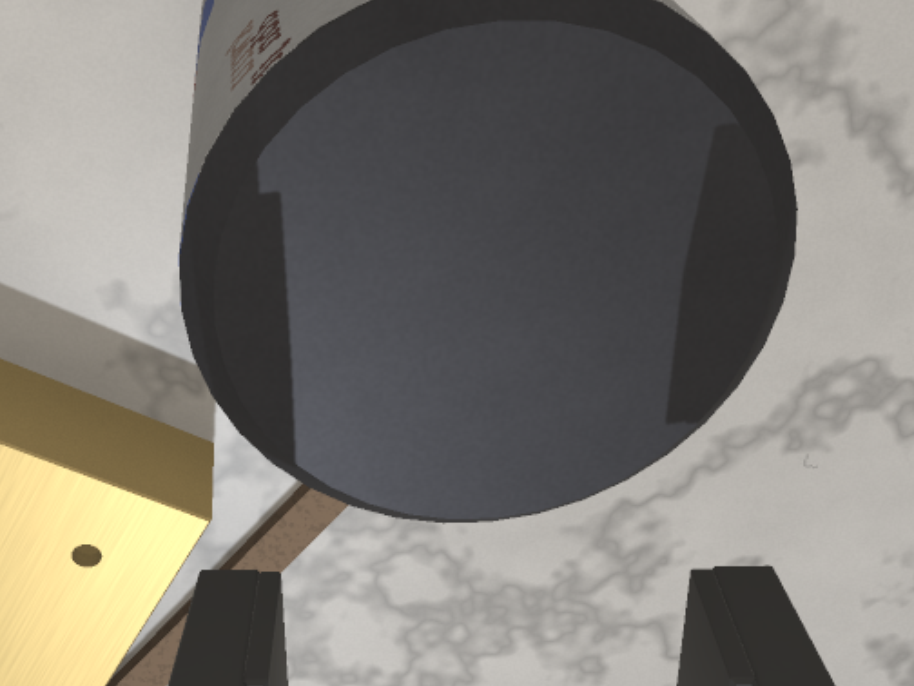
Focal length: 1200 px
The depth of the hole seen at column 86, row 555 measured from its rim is 0.4 centimeters.
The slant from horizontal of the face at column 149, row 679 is 0°.
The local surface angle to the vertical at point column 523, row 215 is 90°.
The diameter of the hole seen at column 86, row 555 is 0.7 centimeters.
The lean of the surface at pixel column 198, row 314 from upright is 45°.
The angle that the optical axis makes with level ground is 57°.
